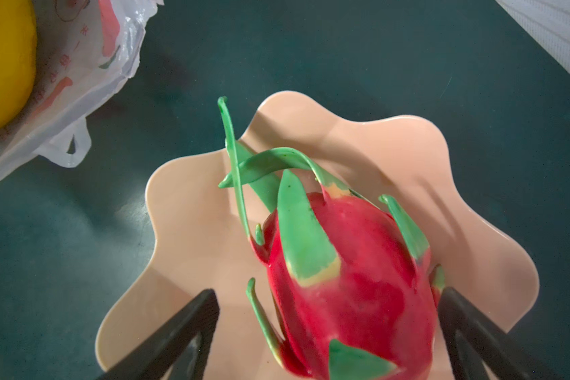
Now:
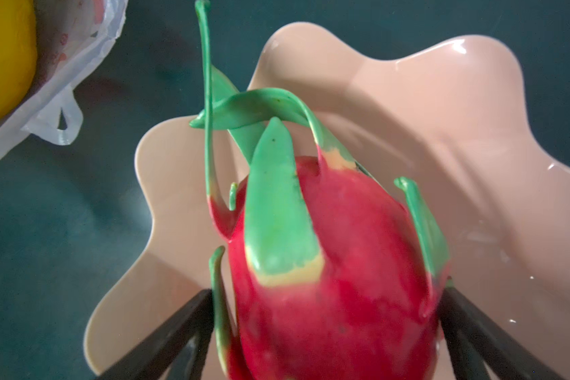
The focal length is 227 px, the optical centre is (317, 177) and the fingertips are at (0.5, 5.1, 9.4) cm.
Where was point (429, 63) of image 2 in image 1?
[386, 129]
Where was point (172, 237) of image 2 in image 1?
[170, 252]
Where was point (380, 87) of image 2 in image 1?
[351, 138]
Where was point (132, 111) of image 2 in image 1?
[131, 131]
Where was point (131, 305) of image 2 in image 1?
[133, 311]
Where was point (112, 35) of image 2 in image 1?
[126, 74]
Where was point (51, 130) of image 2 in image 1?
[60, 154]
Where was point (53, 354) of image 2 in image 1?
[40, 359]
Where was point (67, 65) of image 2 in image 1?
[81, 97]
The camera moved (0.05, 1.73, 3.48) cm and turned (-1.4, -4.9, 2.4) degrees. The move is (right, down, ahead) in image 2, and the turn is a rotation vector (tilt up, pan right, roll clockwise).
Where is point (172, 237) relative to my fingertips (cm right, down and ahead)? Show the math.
Same point in image 1: (170, 252)
Lens distortion: small
With the camera's turn undone = (170, 252) rotated by (1.4, 4.9, -2.4) degrees = (200, 248)
Shift in x = 200 - 172 = 28 px
Pixels from centre = 200 - 317 = -117 px
Depth = (focal length · move right - pixels from centre · move ahead) / shift = (227 · 0.05 - (-117) · 3.48) / 28 = (11.35 - (-407.16)) / 28 = 418.51 / 28 = 14.9 cm
Right of the camera ≈ -9.5 cm
Down from the camera ≈ 3.7 cm
Offset = (right, down, depth) - fingertips = (-9.5, 3.7, 14.9) - (0.5, 5.1, 9.4) = (-10.0, -1.4, 5.5) cm
Between the fingers? no
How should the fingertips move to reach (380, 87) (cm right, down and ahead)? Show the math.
Same point in image 1: (351, 138)
Lens distortion: small, but non-square pixels can throw off triangulation
Depth ≈ 13.7 cm
Right of the camera ≈ 3.8 cm
Down from the camera ≈ -5.0 cm
Offset = (right, down, depth) - fingertips = (3.8, -5.0, 13.7) - (0.5, 5.1, 9.4) = (3.3, -10.1, 4.3) cm
Between the fingers? no
